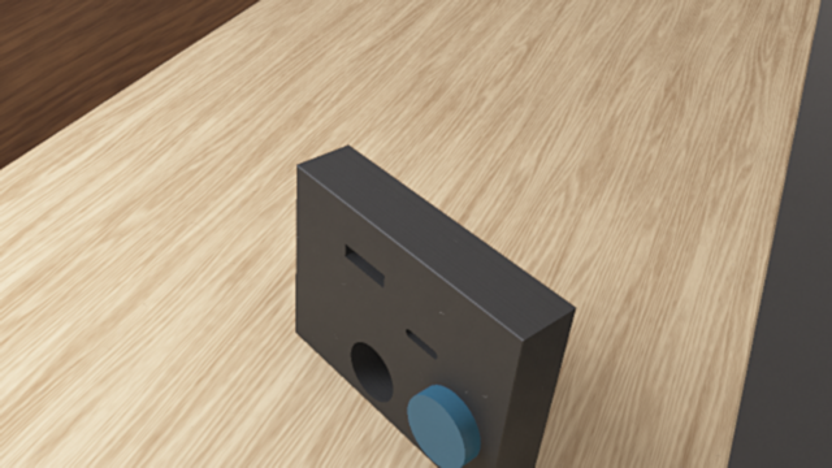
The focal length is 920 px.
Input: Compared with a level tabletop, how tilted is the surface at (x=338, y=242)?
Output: 90°.
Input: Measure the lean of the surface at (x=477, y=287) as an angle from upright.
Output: 90°.
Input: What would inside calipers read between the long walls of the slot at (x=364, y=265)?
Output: 0.9 cm.
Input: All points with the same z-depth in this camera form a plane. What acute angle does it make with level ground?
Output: 53°.
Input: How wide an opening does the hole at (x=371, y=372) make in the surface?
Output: 3.8 cm.
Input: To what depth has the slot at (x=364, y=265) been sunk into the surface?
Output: 0.7 cm.
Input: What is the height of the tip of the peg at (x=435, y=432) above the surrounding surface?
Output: 1.1 cm.
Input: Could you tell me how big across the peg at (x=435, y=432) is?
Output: 4.2 cm.
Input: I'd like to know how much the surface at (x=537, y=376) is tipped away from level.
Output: 90°.
